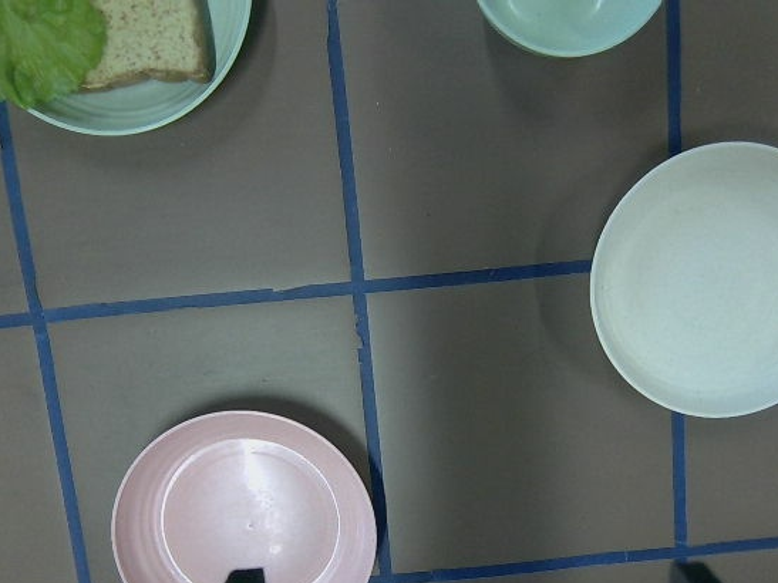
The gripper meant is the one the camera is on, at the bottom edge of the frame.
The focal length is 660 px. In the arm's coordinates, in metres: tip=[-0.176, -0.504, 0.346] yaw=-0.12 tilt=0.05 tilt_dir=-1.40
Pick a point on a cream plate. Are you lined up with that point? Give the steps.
Cream plate: at (726, 279)
Going straight down, the gripper lands at: (421, 346)
Gap right in the image ≈ 0.233 m
Gap up in the image ≈ 0.050 m
Image right, in the arm's axes = (cos(yaw), sin(yaw)) = (cos(-0.12), sin(-0.12)) = (0.993, -0.120)
Image up, in the arm's axes = (-sin(yaw), cos(yaw)) = (0.120, 0.993)
Move = gap right × image right + gap up × image up = 0.233 × (0.993, -0.120) + 0.050 × (0.120, 0.993) = (0.237, 0.022) m
Goal = tip + move = (-0.176, -0.504) + (0.237, 0.022) = (0.061, -0.482) m
Length of the move = √(0.237² + 0.022²) = 0.238 m
Lined up (within 0.02 m)? 0.238 ≥ 0.02, so no
